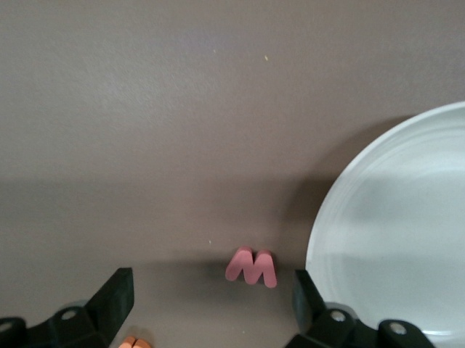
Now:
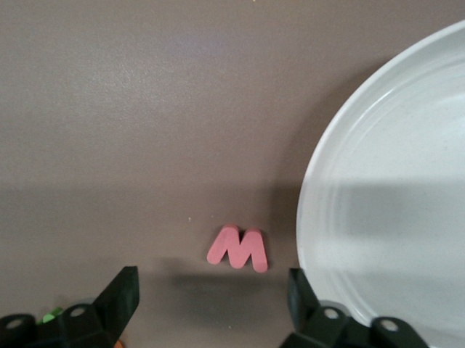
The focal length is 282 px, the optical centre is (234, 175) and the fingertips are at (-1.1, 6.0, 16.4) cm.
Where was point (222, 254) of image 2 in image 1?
[238, 272]
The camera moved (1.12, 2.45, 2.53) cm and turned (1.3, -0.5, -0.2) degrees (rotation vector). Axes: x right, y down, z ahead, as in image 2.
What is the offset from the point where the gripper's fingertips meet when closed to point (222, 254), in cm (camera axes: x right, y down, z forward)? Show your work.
Same point in image 1: (238, 272)
Lens distortion: small
With the camera's turn undone = (238, 272) rotated by (-1.3, 0.5, 0.2) degrees = (240, 279)
Parallax in y = 279 - 254 = 25 px
Pixels from centre = 279 - 175 = 104 px
Depth = (focal length · move down - pixels from centre · move ahead) / parallax = (282 · 2.45 - 104 · 2.53) / 25 = (690.9 - 263.12) / 25 = 427.78 / 25 = 17.1 cm
Right of the camera = (x - centre x) · depth / focal length = (222 - 234) · 17.1 / 282 = -0.7 cm
Down from the camera = (y - centre y) · depth / focal length = (254 - 175) · 17.1 / 282 = 4.8 cm
Offset = (right, down, depth) - fingertips = (-0.7, 4.8, 17.1) - (-1.1, 6.0, 16.4) = (0.4, -1.2, 0.7) cm
Would closing now pinch that exact spot? maybe
